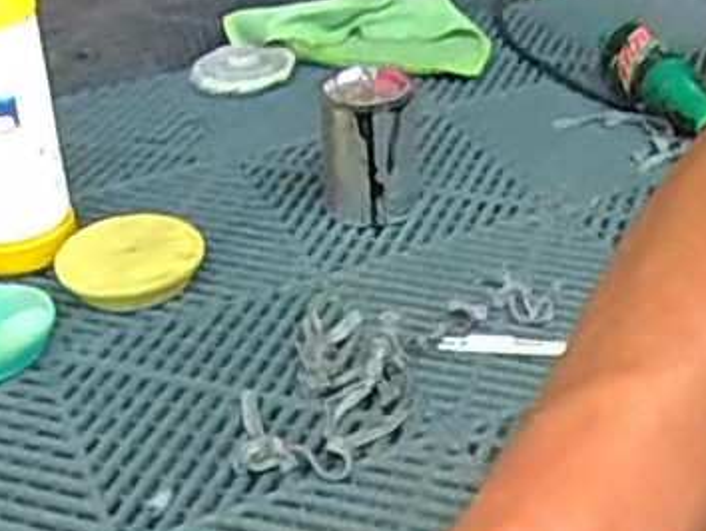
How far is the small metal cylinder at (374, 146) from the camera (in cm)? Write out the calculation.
Endpoints: (366, 66), (372, 227)
Actual size ≈ 12.3 cm
Size in pixels = √((372 − 366)² + (227 − 66)²) = 161 px
Focal length ≈ 1190 px
Depth = focal length × actual size ÷ size in pixels = 1190 × 12.3 ÷ 161 = 90.9 cm
